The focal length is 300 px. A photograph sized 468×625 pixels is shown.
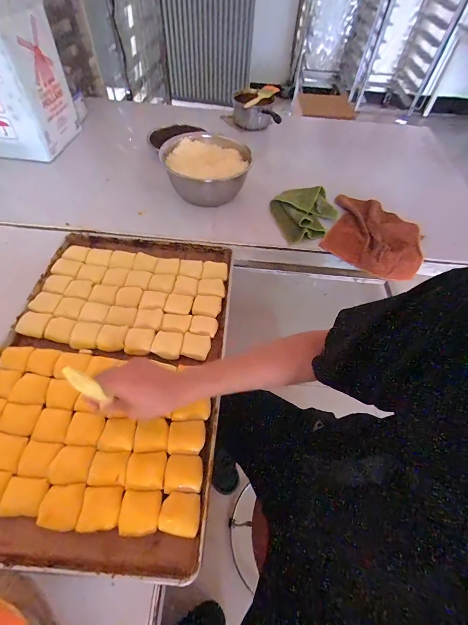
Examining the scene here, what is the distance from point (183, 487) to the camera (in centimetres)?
42.1

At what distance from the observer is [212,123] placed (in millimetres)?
1253

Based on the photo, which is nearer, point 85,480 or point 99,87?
point 85,480

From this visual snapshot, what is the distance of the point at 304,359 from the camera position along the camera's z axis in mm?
448

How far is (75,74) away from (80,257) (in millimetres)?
1736

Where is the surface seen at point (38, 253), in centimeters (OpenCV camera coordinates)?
(-47.7, -14.4, 72.3)

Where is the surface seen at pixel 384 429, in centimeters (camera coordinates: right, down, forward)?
(24.7, 19.1, 49.0)

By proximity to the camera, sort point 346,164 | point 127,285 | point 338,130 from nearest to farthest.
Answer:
point 127,285
point 338,130
point 346,164

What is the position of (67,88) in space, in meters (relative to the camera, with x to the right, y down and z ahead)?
(-0.530, -0.711, 0.938)

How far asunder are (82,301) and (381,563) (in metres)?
0.66

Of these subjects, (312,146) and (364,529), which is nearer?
(364,529)

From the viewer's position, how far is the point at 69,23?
151.8cm

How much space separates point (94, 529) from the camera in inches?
15.57

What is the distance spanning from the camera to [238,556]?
87.0 centimetres

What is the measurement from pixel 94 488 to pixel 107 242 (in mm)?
513

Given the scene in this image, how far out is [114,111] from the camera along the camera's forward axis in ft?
4.19

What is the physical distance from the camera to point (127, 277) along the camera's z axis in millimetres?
645

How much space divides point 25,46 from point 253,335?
125.0cm

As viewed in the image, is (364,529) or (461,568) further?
(364,529)

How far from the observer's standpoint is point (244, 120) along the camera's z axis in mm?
1104

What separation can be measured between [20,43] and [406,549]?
4.289 feet

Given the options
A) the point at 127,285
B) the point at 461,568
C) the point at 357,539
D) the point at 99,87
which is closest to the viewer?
the point at 461,568

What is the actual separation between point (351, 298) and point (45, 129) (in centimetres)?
133.1
